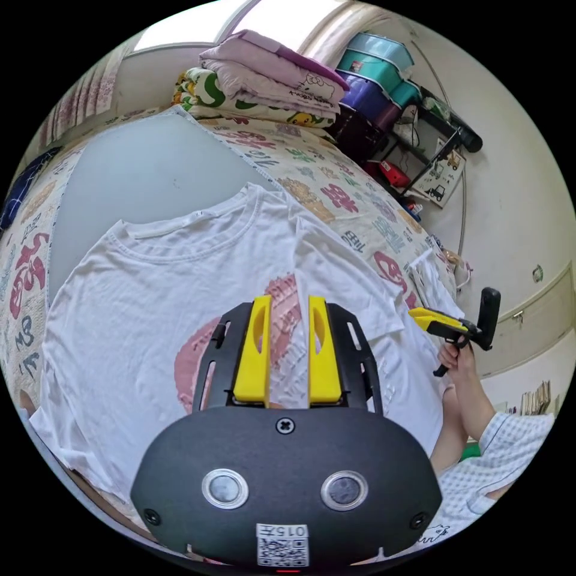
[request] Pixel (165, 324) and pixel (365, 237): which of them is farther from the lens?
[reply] Comparing pixel (365, 237) and pixel (165, 324), the more distant object is pixel (365, 237).
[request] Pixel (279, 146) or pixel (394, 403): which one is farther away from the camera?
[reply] Comparing how far pixel (279, 146) and pixel (394, 403) are from the camera, the farther is pixel (279, 146).
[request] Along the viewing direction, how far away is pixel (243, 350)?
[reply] Judging by eye, pixel (243, 350) is 79 millimeters from the camera.
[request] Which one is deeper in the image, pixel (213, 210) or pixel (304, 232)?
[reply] Between pixel (304, 232) and pixel (213, 210), the greater distance from the camera belongs to pixel (304, 232).
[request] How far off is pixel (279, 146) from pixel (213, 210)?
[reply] A string stretched from pixel (213, 210) to pixel (279, 146) would measure 517 millimeters.
